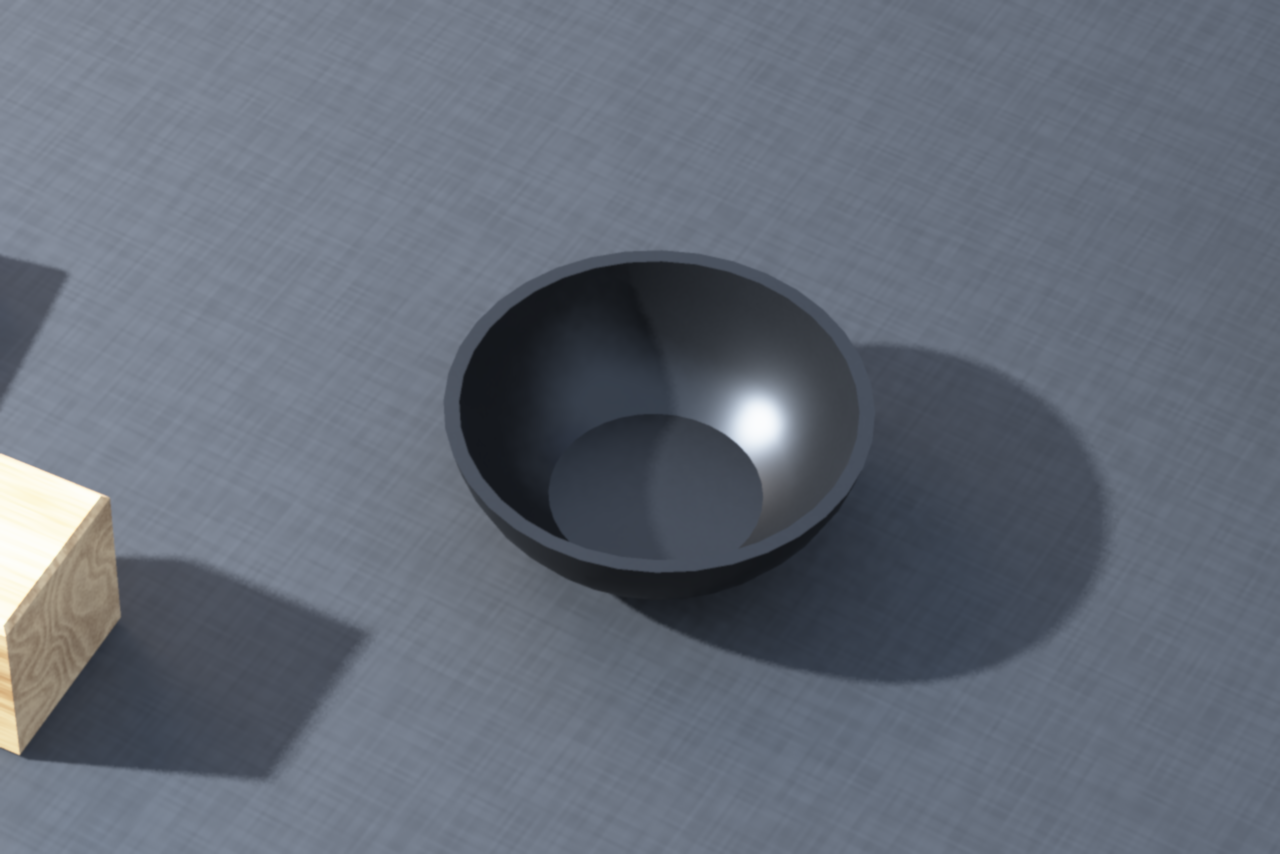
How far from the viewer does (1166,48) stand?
1.051 meters

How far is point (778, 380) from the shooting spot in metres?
0.965

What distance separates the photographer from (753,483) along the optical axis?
37.82 inches

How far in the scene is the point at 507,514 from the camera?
3.018 feet

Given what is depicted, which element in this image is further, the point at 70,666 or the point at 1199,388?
the point at 1199,388

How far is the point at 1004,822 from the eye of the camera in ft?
2.991

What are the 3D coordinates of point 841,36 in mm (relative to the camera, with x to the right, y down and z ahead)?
(43, -84, 1051)

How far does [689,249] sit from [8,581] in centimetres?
18.1

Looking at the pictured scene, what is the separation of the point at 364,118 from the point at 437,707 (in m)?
0.159

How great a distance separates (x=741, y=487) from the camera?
0.960 m

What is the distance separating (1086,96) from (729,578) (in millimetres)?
176

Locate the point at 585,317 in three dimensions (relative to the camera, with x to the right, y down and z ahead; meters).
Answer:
(-0.011, -0.022, 0.967)

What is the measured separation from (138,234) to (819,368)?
15.0 centimetres

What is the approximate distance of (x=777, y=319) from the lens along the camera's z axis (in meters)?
0.962

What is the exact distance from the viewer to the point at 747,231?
101.2cm

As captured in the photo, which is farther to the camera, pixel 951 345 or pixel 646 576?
pixel 951 345
